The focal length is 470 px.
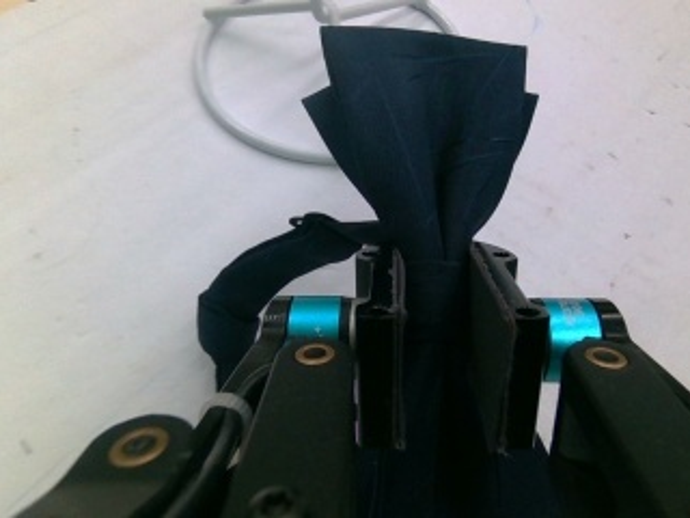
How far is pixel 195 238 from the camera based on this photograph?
19.6cm

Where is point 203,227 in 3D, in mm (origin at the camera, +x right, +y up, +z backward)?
(-57, 13, -198)

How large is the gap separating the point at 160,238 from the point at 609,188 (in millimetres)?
198

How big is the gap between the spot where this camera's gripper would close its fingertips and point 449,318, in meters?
0.026

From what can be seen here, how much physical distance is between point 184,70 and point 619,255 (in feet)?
0.729

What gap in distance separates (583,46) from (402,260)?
0.778ft

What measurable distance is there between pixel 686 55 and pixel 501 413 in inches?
11.06

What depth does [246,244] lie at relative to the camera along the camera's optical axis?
19.4cm

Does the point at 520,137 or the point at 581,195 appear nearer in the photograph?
the point at 520,137

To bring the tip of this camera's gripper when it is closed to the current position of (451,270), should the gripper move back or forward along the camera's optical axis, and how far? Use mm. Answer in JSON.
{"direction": "back", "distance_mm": 28}

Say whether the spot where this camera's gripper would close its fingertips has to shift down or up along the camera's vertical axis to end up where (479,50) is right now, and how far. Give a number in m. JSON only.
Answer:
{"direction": "up", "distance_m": 0.047}

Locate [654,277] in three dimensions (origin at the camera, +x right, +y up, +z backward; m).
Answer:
(0.131, -0.008, -0.186)

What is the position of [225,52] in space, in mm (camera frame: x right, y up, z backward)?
(-60, 105, -244)

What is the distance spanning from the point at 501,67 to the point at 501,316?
0.160ft

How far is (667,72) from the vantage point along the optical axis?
0.794 feet

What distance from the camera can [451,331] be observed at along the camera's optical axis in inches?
3.42

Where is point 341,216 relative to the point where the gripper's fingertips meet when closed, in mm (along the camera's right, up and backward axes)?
(-21, 25, -88)

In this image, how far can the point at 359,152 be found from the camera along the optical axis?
83 millimetres

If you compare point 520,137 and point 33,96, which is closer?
point 520,137

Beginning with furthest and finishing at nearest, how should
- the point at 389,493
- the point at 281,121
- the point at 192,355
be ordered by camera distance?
the point at 281,121 → the point at 192,355 → the point at 389,493

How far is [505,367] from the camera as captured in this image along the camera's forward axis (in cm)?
7.2

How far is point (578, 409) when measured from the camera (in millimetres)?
61

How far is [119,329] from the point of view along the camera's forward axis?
17.8cm

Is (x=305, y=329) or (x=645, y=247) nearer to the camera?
(x=305, y=329)

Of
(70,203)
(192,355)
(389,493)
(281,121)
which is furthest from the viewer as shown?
(281,121)

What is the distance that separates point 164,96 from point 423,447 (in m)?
0.210

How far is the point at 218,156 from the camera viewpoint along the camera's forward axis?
0.214 meters
